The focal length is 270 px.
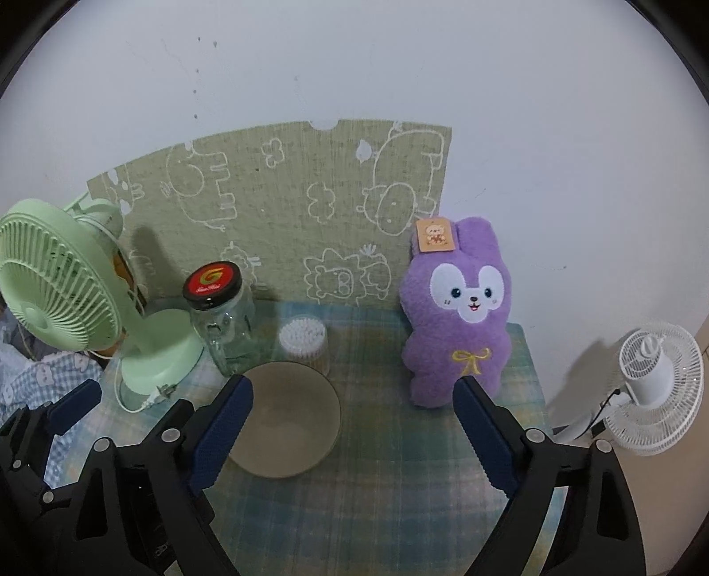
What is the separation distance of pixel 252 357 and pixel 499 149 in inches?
15.33

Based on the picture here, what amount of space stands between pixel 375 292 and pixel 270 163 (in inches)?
9.07

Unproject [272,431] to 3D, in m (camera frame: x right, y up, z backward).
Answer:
(-0.080, -0.129, -0.245)

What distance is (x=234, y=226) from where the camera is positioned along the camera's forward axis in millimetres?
344

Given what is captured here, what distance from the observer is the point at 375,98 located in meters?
0.226

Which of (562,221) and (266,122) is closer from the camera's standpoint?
(266,122)

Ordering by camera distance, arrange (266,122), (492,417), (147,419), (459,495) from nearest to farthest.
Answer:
1. (492,417)
2. (459,495)
3. (266,122)
4. (147,419)

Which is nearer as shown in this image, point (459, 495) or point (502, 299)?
point (459, 495)

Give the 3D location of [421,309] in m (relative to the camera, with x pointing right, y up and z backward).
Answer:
(0.074, -0.007, -0.289)

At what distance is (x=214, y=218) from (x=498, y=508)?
0.507 metres

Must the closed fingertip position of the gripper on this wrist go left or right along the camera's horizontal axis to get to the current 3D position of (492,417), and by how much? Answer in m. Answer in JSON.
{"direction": "right", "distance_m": 0.047}

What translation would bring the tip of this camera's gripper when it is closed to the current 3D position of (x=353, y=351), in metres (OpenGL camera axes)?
(0.000, -0.030, -0.241)

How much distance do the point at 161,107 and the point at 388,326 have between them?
455mm

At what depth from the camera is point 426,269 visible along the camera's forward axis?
28.4 centimetres

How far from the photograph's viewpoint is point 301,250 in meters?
0.364

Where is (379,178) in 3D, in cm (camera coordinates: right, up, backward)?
(3.0, 14.3, -28.9)

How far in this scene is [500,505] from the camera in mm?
203

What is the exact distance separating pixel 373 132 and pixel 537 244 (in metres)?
0.266

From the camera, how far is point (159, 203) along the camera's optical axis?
1.040 feet

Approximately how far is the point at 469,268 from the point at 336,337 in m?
0.206

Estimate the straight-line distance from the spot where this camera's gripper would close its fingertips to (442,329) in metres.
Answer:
0.171

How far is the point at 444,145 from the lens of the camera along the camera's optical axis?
0.253 meters

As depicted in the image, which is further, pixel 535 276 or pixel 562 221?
pixel 535 276

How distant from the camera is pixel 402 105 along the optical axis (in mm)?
228

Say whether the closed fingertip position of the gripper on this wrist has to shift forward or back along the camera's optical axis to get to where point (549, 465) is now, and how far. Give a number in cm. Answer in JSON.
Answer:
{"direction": "back", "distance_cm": 7.6}

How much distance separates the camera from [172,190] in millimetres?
305

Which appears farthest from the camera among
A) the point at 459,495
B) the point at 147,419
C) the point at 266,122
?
the point at 147,419
